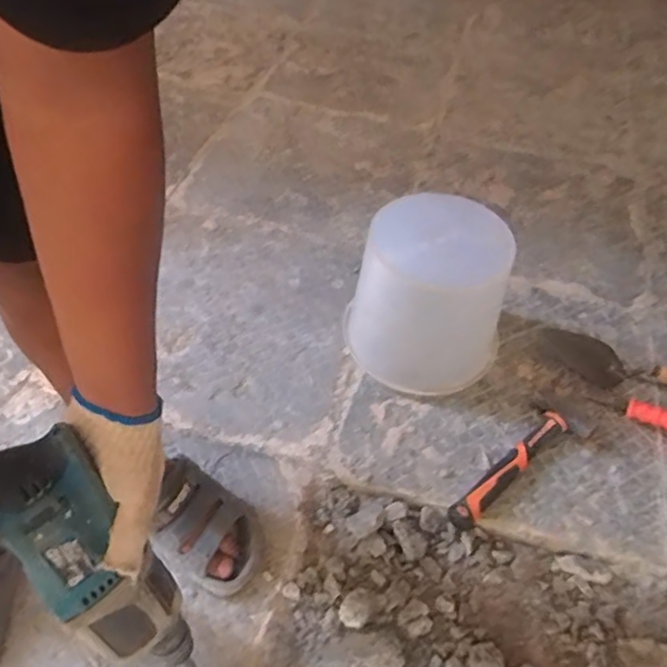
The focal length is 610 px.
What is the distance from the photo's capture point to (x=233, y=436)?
3.169ft

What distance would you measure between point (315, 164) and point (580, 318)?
2.250 feet

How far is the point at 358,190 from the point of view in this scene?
1388 mm

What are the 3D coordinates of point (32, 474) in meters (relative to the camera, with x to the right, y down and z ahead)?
(-0.215, 0.101, 0.441)

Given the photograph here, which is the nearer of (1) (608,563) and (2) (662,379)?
(1) (608,563)

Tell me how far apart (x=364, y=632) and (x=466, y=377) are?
0.398 m

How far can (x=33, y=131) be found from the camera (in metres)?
0.336

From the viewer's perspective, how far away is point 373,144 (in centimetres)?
150.5

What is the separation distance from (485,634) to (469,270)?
49.4 cm

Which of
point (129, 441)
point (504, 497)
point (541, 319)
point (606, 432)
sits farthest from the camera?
point (541, 319)

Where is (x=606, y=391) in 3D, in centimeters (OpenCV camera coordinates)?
(47.2, 9.9, 107.0)

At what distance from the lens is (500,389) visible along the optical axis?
1.068 meters

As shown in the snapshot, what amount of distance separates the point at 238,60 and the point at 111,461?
65.78 inches

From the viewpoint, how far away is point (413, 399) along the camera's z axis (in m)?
1.019

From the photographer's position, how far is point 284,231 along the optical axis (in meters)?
1.263

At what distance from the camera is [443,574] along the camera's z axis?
0.864 metres

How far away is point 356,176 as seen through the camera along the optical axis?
1.439 m

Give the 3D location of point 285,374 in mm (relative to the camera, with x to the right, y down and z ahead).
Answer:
(-83, 69, 1051)

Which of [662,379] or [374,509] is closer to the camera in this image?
[374,509]

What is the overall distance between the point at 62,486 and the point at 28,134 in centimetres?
25.2

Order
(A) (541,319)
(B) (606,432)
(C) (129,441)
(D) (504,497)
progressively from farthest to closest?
(A) (541,319), (B) (606,432), (D) (504,497), (C) (129,441)

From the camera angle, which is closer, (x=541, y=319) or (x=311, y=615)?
(x=311, y=615)

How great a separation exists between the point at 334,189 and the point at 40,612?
964 mm
